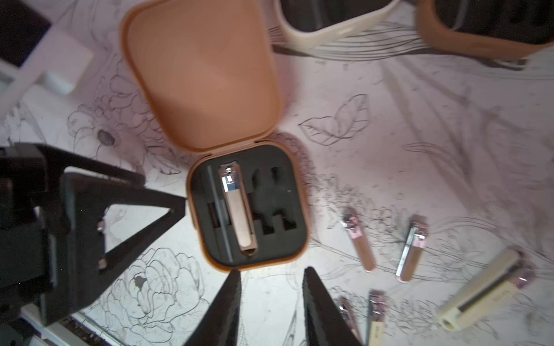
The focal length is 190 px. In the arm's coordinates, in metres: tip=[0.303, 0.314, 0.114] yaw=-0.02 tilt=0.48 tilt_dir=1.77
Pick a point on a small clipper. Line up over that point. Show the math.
Small clipper: pixel (487, 300)
Spot straight below the gripper: (284, 227)
Error right in the picture: about 0.173 m
Error up in the picture: about -0.053 m
Picture right, in the arm's axes = (cos(yaw), sin(yaw)) = (cos(-0.02), sin(-0.02)) = (1.000, -0.020)
Picture up, in the arm's axes = (-sin(yaw), cos(yaw)) = (0.020, 1.000)
Move = error right * picture right + error up * picture up = 0.173 * (1.000, -0.020) + (-0.053) * (0.020, 1.000) = (0.172, -0.056) m
Target = tip + move = (0.303, 0.314) + (0.172, -0.056) = (0.475, 0.258) m
Distance to move = sqrt(0.172^2 + (-0.056)^2) = 0.181 m
Lined up before the move (within 0.02 m)? 0.181 >= 0.02, so no
